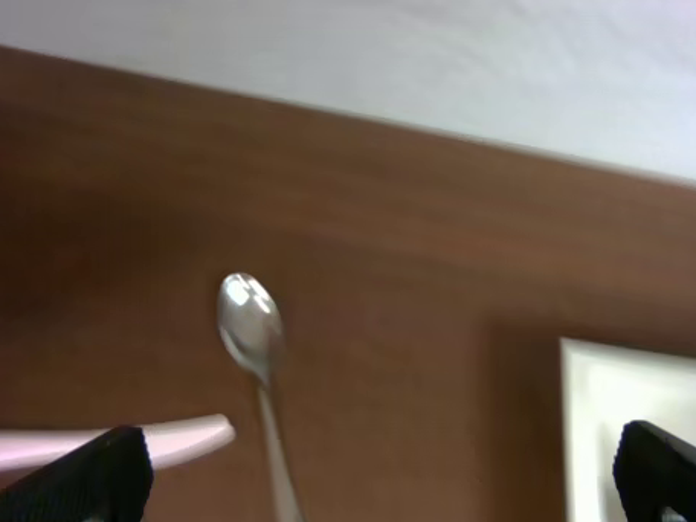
What distance is the spoon at x=251, y=325 from the robot's fingertips in centimetres? A rough figure will do. -> 27
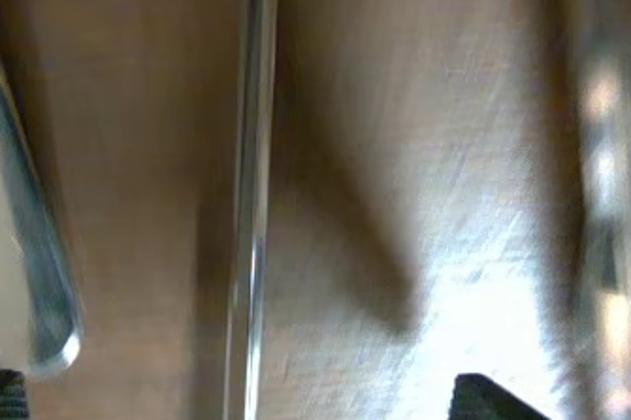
What distance is the thin metal utensil at x=243, y=332 from the robot's fingertips in centimetres? A rough figure will do. -> 2
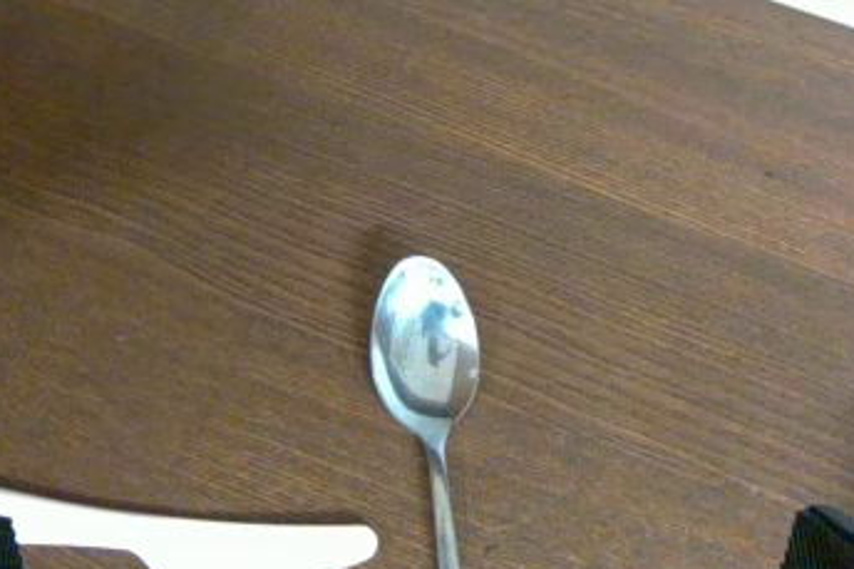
What distance is the white plastic knife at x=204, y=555 from the robot's fingertips in centimetres? A rough figure will do. -> 20
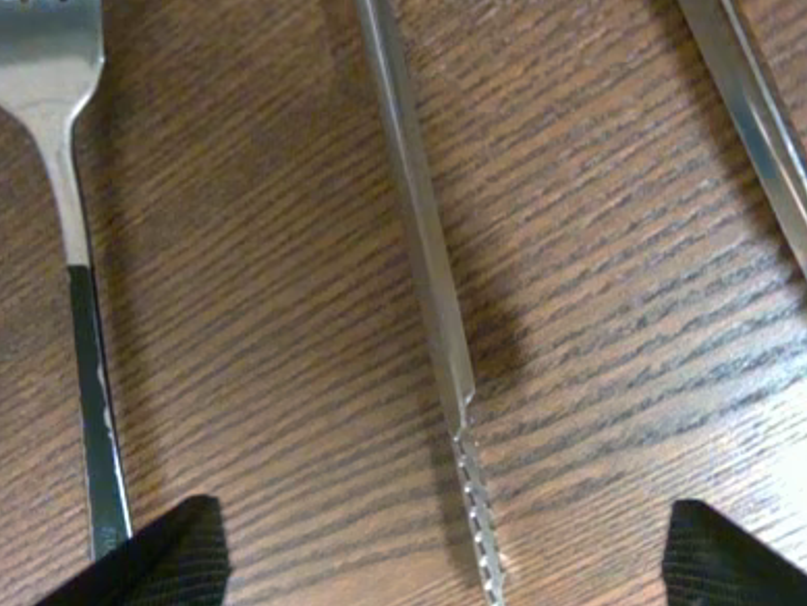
What distance is the fork at x=25, y=36 from the robot's fingertips in centimetres? A rough figure will do. -> 10
